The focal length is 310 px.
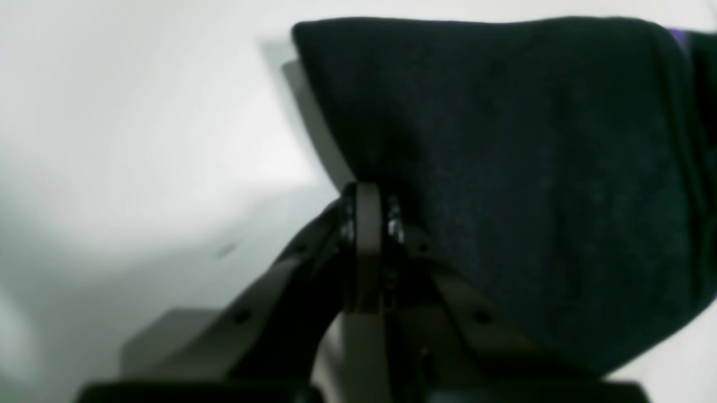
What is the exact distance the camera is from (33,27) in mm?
98

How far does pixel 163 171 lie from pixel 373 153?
74 millimetres

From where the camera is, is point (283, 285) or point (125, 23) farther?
point (125, 23)

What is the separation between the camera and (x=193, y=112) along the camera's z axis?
4.31 inches

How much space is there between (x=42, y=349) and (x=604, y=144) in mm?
239

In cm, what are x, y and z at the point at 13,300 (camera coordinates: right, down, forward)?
(-10.8, 3.0, 9.1)

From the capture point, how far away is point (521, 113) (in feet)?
0.46

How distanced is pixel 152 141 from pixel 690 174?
25.7 centimetres

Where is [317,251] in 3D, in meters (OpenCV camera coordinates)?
(-0.013, 0.013, 0.086)

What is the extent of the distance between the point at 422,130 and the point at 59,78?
0.13 m

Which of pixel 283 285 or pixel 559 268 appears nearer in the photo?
pixel 283 285

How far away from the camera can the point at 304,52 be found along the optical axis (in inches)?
4.65

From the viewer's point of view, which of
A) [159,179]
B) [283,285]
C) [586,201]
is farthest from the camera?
[586,201]

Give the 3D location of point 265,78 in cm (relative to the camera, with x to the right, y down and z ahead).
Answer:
(-3.8, -4.9, 11.7)

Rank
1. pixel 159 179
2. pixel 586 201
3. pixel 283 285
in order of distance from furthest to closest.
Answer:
pixel 586 201, pixel 159 179, pixel 283 285

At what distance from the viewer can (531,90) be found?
142mm

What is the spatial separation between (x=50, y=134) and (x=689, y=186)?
285mm

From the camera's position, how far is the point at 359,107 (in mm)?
115

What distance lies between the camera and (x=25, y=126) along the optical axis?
9.6 centimetres

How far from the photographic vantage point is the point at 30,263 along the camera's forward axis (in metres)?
0.09

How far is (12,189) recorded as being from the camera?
9.4cm

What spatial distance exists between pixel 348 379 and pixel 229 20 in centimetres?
14.5
